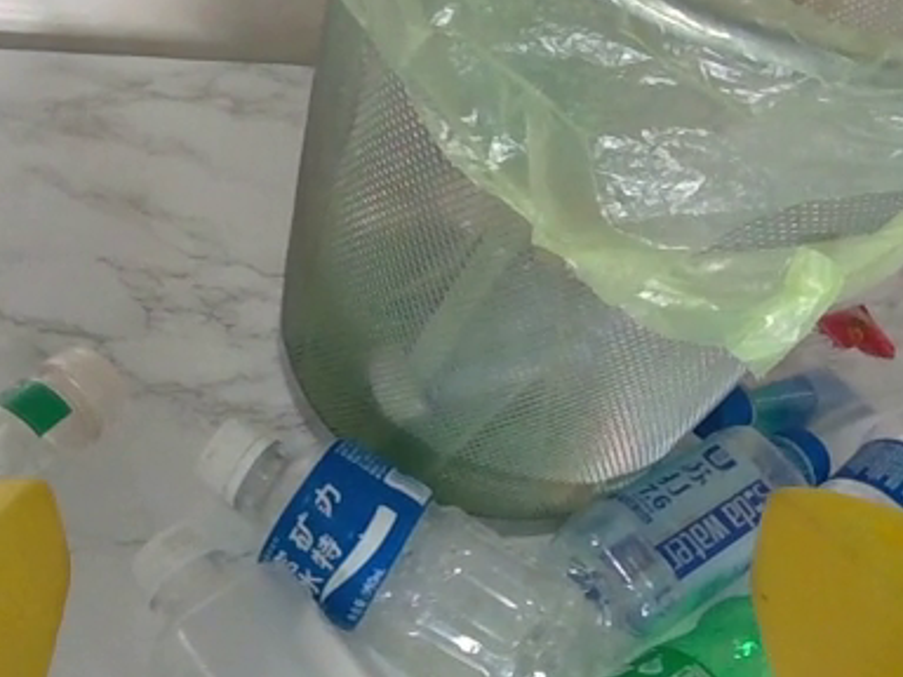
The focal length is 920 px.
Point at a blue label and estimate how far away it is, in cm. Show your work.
Position in the image: (339, 537)
Edge pixels: (307, 588), (387, 464)
Span in the image = sqrt((387 - 307)^2 + (588 - 464)^2) = 148 px
Real span ≈ 5.5 cm
Depth = focal length * real span / span in the image = 920 * 5.5 / 148 = 34.2 cm
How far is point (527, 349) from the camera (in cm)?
32.2
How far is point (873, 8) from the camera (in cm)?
38.2
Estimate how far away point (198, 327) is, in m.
0.47
